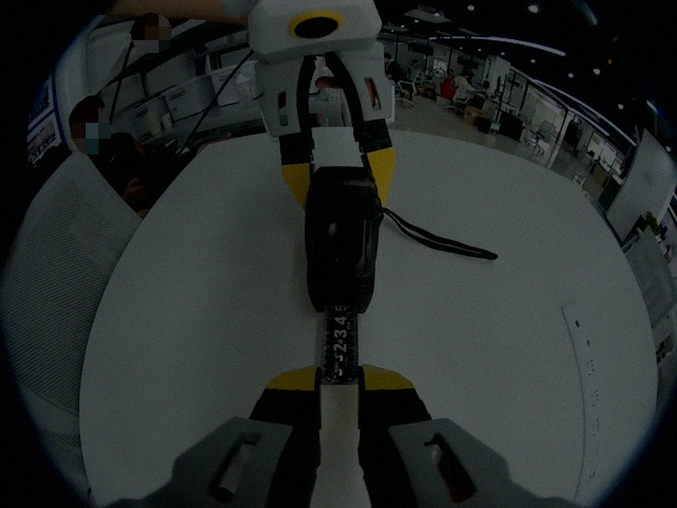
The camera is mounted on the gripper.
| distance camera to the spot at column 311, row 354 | 148 mm. |
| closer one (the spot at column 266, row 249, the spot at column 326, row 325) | The spot at column 326, row 325. |
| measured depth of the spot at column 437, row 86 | 3483 mm. |
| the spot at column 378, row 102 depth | 125 mm. |
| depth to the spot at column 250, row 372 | 137 mm. |
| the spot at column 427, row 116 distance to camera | 3036 mm. |
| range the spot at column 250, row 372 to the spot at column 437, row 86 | 5622 mm. |
